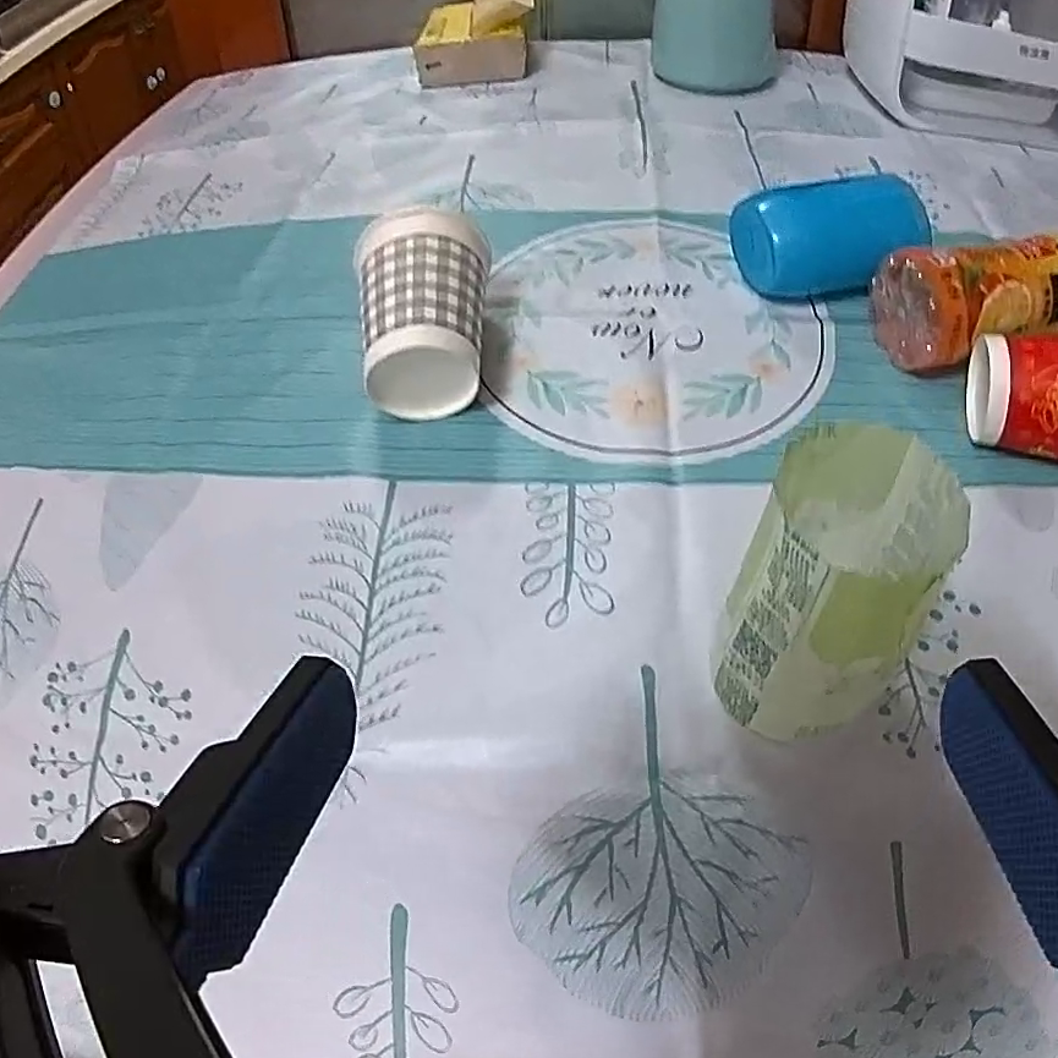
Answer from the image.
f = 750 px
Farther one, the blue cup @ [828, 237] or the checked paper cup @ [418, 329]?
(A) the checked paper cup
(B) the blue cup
B

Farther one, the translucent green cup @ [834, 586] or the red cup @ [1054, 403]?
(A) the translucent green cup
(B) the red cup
B

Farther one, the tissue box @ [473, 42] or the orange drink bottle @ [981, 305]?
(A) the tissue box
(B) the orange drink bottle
A

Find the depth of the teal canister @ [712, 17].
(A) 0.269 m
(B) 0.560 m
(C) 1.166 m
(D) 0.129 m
B

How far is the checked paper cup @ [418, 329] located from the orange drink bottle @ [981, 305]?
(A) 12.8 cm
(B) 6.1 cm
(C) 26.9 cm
C

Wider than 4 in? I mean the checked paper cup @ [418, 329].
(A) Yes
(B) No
B

